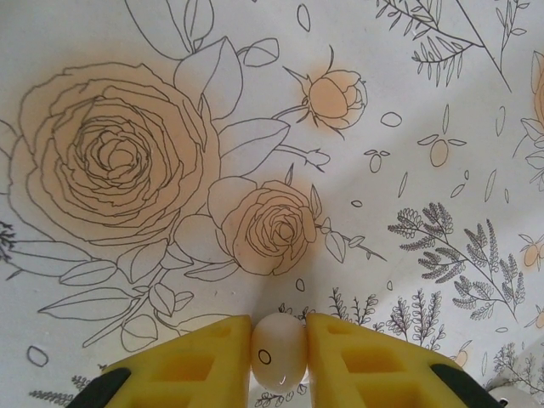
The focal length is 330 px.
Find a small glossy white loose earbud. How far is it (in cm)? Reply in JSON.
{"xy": [278, 352], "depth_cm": 8.2}
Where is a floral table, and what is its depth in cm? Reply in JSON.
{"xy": [128, 153], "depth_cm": 7.1}
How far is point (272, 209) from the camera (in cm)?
8.9
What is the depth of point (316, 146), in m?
0.091
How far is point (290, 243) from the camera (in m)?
0.094
